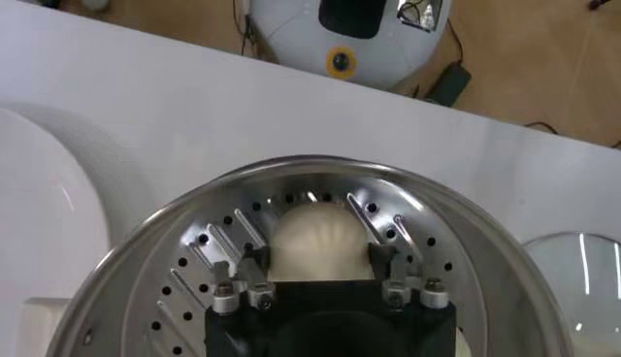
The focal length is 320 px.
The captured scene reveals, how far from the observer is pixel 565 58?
3.887ft

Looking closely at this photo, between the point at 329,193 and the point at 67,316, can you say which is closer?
the point at 67,316

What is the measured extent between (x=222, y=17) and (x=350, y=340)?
3.769 feet

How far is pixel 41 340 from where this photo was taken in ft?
0.604

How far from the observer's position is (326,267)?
0.762 feet

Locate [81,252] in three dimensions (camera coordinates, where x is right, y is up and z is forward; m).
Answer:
(-0.263, -0.078, 0.359)

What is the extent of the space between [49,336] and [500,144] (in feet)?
1.519

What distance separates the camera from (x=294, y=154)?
38.3 centimetres

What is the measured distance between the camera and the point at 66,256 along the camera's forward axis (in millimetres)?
363

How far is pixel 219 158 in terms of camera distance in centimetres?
37.6

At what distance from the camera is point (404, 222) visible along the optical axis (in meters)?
0.249

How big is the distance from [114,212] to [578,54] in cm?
156.8

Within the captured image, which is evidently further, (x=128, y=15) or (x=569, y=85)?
(x=569, y=85)

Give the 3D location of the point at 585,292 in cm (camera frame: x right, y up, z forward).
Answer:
(36.5, -14.5, 42.3)

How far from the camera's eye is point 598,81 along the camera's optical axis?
120.7cm

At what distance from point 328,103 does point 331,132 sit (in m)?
0.034

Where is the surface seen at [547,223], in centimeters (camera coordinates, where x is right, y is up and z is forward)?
(30.7, -5.1, 41.3)

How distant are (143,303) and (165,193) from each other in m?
0.175

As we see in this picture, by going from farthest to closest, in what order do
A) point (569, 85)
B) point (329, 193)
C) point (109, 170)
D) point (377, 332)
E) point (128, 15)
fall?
1. point (569, 85)
2. point (128, 15)
3. point (109, 170)
4. point (329, 193)
5. point (377, 332)

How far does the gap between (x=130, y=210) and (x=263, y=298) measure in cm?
29.6

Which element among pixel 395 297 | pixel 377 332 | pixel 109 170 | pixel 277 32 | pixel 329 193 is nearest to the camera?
pixel 377 332

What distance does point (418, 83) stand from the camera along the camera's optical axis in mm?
1149
